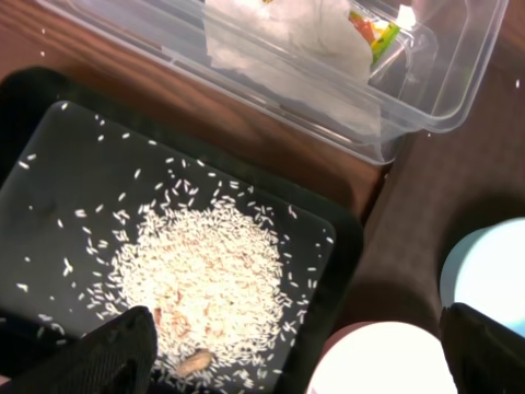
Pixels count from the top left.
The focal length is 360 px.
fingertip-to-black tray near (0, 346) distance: 0.261 m
